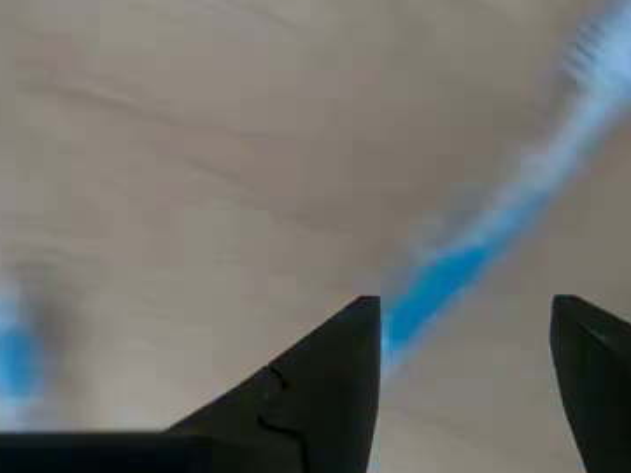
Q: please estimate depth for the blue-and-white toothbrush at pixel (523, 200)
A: 5.4 inches.
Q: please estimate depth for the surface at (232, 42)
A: 5.3 inches.
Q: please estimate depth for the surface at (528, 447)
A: 6.5 inches.
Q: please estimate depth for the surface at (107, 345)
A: 6.8 inches.
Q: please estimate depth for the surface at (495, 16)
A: 4.8 inches.
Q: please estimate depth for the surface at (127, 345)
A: 6.8 inches.
